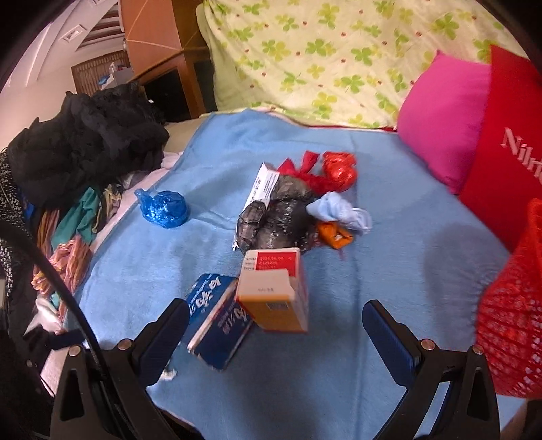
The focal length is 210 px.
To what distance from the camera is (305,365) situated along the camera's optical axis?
0.17 metres

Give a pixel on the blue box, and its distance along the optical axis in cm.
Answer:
(216, 325), 17.4 cm

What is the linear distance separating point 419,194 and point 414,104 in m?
0.29

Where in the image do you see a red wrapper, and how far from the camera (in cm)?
(335, 172), 31.8 cm

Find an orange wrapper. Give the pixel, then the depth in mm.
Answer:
(335, 235), 239 mm

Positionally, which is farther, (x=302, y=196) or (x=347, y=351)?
(x=302, y=196)

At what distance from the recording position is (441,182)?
0.33 metres

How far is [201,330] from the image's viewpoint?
6.45 inches

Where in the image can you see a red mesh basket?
(515, 321)

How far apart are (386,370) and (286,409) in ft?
0.33

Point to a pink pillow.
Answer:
[444,118]

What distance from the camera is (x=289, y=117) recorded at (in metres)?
0.65

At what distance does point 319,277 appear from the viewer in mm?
234

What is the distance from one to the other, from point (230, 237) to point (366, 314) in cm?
24.8

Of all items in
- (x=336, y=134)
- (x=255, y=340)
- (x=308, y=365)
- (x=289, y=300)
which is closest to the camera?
(x=289, y=300)

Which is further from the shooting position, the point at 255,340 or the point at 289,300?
the point at 255,340

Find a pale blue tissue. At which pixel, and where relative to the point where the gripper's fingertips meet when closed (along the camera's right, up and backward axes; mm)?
[342,210], offset (71, 67, -82)

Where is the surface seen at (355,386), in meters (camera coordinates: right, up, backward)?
(0.075, -0.136, -0.145)

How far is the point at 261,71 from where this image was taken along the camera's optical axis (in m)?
0.66

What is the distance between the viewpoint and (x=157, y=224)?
1.115 feet

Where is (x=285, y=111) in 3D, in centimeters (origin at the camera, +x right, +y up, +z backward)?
(3.8, 45.7, -65.0)

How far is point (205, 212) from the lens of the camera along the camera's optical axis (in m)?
0.37

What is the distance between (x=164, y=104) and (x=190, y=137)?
17.72 inches
